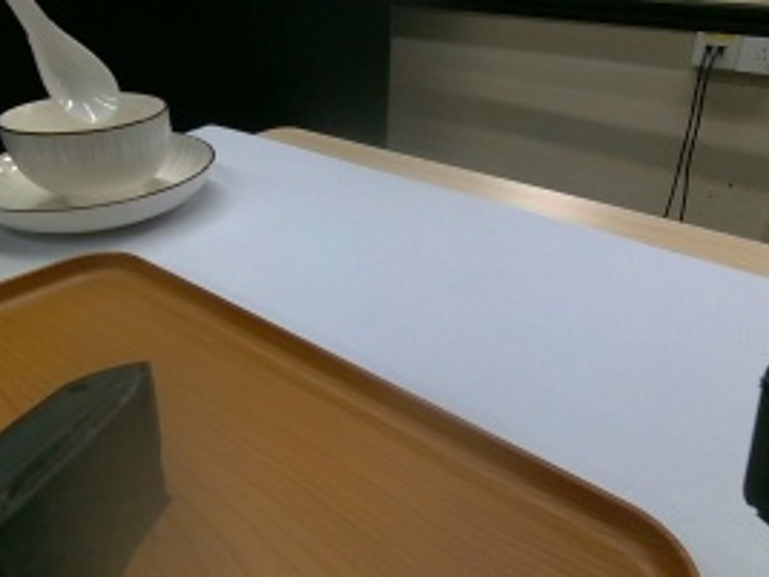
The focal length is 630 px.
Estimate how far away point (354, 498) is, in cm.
23.1
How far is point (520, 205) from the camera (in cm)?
51.6
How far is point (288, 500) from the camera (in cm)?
23.0
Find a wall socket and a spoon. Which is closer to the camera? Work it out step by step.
Wall socket: pixel (753, 53), depth ≈ 116.1 cm
Spoon: pixel (76, 78), depth ≈ 44.0 cm
Comparison: 44.0 < 116.1
Answer: spoon
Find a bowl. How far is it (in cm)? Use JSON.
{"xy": [84, 159], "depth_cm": 40.8}
